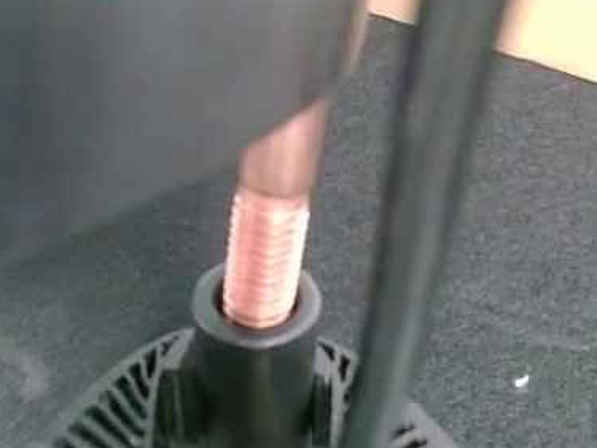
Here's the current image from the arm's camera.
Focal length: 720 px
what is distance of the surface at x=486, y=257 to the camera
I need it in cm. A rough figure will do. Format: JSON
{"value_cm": 22}

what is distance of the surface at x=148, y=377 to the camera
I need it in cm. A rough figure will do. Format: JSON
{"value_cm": 11}

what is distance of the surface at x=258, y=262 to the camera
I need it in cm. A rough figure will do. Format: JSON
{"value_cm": 10}

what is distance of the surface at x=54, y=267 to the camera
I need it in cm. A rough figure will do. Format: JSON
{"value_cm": 23}

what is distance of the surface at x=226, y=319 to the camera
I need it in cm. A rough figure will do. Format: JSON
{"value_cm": 11}

